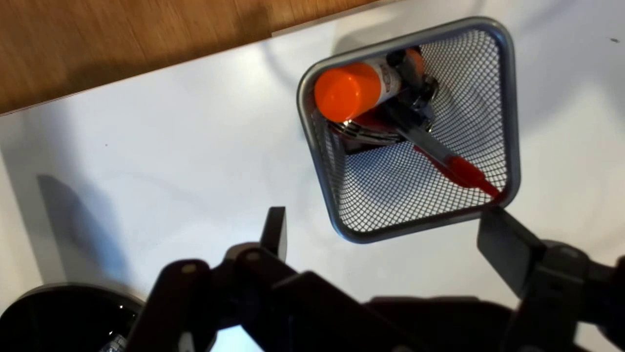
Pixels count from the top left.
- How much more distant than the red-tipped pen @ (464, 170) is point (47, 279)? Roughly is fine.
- 14 cm
